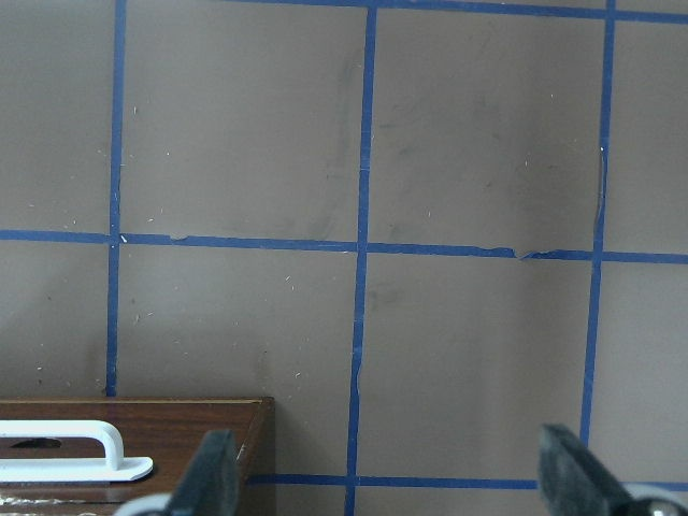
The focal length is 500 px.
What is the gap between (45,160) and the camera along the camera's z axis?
485 mm

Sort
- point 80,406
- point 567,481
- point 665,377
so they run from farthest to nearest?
point 665,377
point 80,406
point 567,481

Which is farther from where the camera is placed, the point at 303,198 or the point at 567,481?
the point at 303,198

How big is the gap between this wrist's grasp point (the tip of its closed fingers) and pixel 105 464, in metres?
0.299

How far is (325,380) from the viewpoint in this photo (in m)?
0.503

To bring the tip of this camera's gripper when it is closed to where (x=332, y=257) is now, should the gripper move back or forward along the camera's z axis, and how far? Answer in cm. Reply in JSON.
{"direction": "forward", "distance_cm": 33.6}

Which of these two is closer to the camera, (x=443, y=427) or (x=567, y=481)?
(x=567, y=481)

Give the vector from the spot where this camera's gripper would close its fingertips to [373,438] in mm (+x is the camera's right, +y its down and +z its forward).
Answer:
(16, 123, 346)

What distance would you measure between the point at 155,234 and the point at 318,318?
0.181m

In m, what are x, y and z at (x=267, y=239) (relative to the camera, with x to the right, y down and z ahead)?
(-0.077, -0.020, 0.494)

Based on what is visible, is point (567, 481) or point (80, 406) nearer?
point (567, 481)

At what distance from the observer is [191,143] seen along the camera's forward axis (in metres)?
0.487

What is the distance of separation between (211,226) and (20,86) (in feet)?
0.744

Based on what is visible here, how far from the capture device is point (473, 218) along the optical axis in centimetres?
49.8

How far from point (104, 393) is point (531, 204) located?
1.530 ft

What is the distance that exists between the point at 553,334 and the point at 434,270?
0.452 ft

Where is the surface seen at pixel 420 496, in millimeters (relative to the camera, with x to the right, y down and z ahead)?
(77, 242, 511)

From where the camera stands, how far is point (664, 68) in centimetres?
49.4

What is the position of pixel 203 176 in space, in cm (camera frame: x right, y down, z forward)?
(-13.9, -8.1, 48.9)

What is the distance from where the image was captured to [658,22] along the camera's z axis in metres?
0.491

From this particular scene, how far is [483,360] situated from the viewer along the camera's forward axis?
19.90 inches

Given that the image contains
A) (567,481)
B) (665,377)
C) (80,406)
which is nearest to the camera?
(567,481)

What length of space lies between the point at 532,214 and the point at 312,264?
8.88 inches

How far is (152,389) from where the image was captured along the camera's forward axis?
500 millimetres

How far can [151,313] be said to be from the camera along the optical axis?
49.5cm

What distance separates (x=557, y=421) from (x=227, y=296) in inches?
14.13

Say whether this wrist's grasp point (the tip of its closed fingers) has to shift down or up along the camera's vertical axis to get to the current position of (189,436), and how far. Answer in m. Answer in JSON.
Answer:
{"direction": "down", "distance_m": 0.093}
